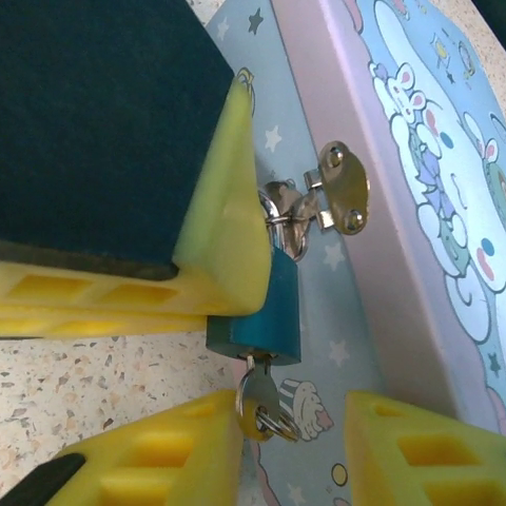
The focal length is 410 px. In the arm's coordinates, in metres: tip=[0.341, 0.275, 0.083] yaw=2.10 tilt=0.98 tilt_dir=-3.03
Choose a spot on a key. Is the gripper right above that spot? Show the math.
Key: at (254, 401)
Spot straight below the gripper: (293, 410)
Error right in the image ≈ -0.012 m
Error up in the image ≈ 0.001 m
Image right, in the arm's axes = (cos(yaw), sin(yaw)) = (cos(2.10), sin(2.10)) = (-0.505, 0.863)
Image up, in the arm's axes = (-sin(yaw), cos(yaw)) = (-0.863, -0.505)
Move = error right · image right + error up · image up = -0.012 · (-0.505, 0.863) + 0.001 · (-0.863, -0.505) = (0.005, -0.011) m
Target = tip + move = (0.341, 0.275) + (0.005, -0.011) = (0.346, 0.264) m
Distance to move = √(0.005² + (-0.011)²) = 0.012 m
Lined up (within 0.02 m)? 0.012 < 0.02, so yes
